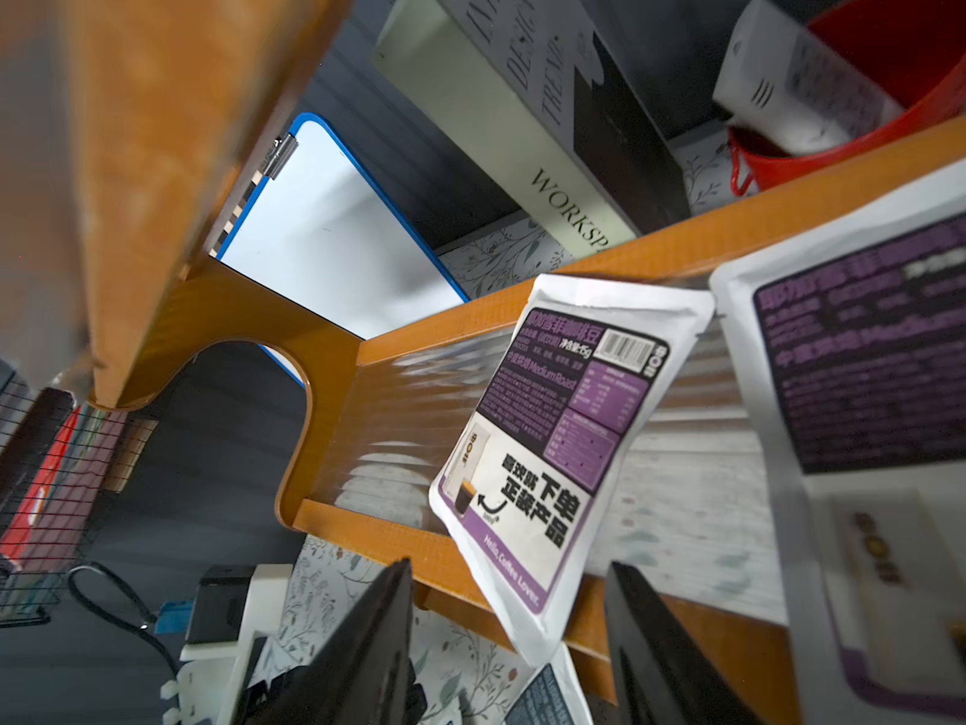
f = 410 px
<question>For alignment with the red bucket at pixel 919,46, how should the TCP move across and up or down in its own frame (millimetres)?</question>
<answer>You'd move 196 millimetres right and 125 millimetres up.</answer>
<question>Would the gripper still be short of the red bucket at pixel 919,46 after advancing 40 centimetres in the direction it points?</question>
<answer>no</answer>
